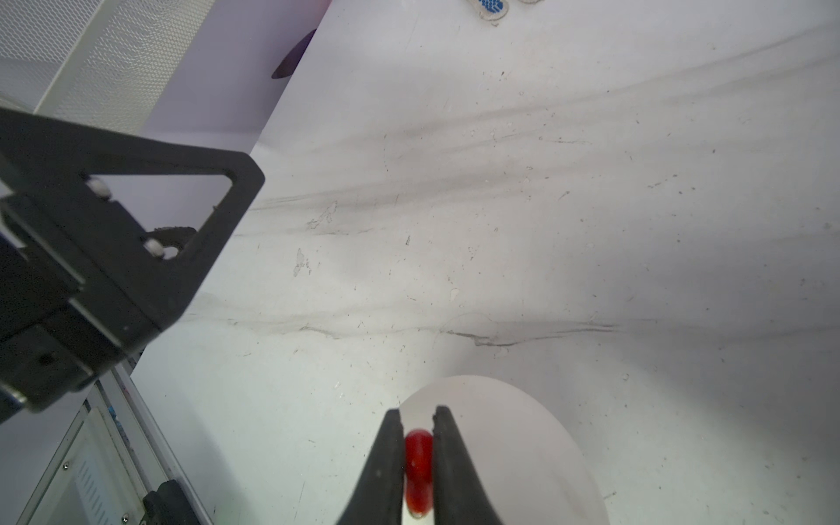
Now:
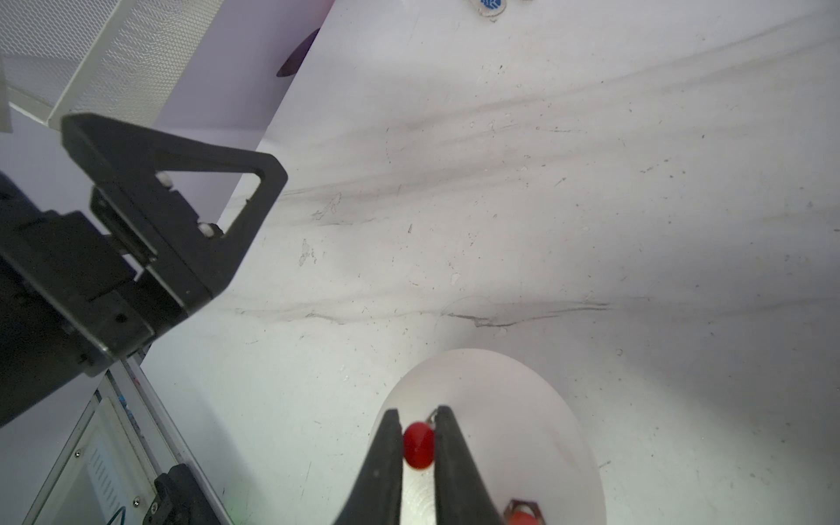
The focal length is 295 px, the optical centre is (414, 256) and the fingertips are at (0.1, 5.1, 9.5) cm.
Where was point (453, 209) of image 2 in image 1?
[452, 221]
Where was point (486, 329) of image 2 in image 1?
[486, 348]
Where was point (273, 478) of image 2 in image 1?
[265, 498]
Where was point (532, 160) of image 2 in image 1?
[535, 172]
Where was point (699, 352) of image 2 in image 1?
[709, 379]
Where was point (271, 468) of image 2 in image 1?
[264, 488]
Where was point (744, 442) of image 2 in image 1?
[756, 476]
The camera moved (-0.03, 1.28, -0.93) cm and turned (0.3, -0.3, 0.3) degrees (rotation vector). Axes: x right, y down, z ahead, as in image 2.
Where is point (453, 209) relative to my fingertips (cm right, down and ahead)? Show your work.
Match in image 1: (452, 221)
Lens distortion: small
Corrected for the turn = (452, 221) rotated by (-0.3, 0.3, -0.3) degrees = (453, 222)
Shift in y = 222 - 209 = 13 px
Pixels from centre = 222 - 256 = -34 px
Depth = (focal length * move down - pixels from centre * move ahead) / shift = (295 * 1.28 - (-34) * (-0.93)) / 13 = (377.6 - 31.62) / 13 = 345.98 / 13 = 26.6 cm
Right of the camera: about 3.5 cm
Down from the camera: about -4.0 cm
From the fingertips = (right, down, depth) - fingertips = (3.5, -4.0, 26.6) - (0.1, 5.1, 9.5) = (3.4, -9.1, 17.1) cm
Between the fingers? no
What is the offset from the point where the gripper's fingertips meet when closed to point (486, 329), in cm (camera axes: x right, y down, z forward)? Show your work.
Match in image 1: (486, 348)
Lens distortion: small
Corrected for the turn = (486, 348) rotated by (-0.3, 0.3, -0.3) degrees = (488, 349)
Shift in y = 349 - 329 = 20 px
Pixels from centre = 349 - 256 = 93 px
Depth = (focal length * move down - pixels from centre * move ahead) / shift = (295 * 1.28 - 93 * (-0.93)) / 20 = (377.6 - (-86.49)) / 20 = 464.09 / 20 = 23.2 cm
Right of the camera: about 5.7 cm
Down from the camera: about 5.3 cm
From the fingertips = (right, down, depth) - fingertips = (5.7, 5.3, 23.2) - (0.1, 5.1, 9.5) = (5.6, 0.2, 13.7) cm
Between the fingers? no
